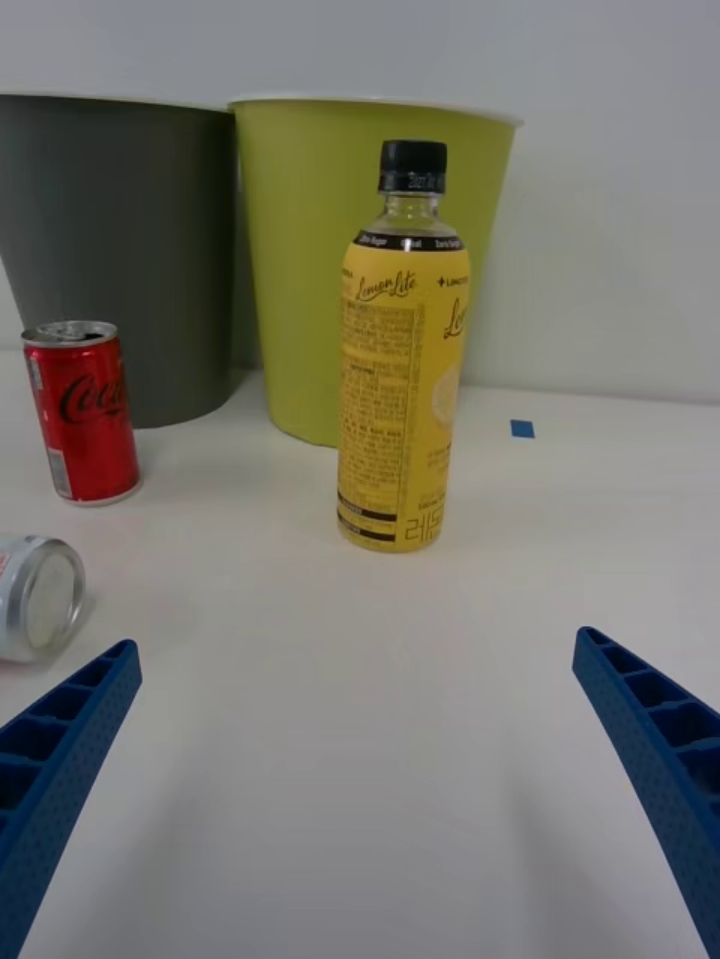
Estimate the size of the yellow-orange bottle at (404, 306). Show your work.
Actual size ≈ 20.3 cm
Endpoints: (399, 551), (408, 142)
Size in pixels = sqrt((408 - 399)^2 + (551 - 142)^2) = 409 px
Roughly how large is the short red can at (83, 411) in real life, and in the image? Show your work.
Actual size ≈ 11.2 cm
Endpoints: (66, 322), (102, 503)
Size in pixels = sqrt((102 - 66)^2 + (503 - 322)^2) = 185 px
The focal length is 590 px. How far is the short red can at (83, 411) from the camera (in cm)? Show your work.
Depth = focal length * actual size / size in pixels = 590 * 11.2 / 185 = 35.7 cm
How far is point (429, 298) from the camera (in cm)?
26.7
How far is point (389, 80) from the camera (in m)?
0.477
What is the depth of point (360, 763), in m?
0.218
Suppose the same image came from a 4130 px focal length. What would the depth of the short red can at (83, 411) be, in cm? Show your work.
Depth = focal length * actual size / size in pixels = 4130 * 11.2 / 185 = 250.0 cm
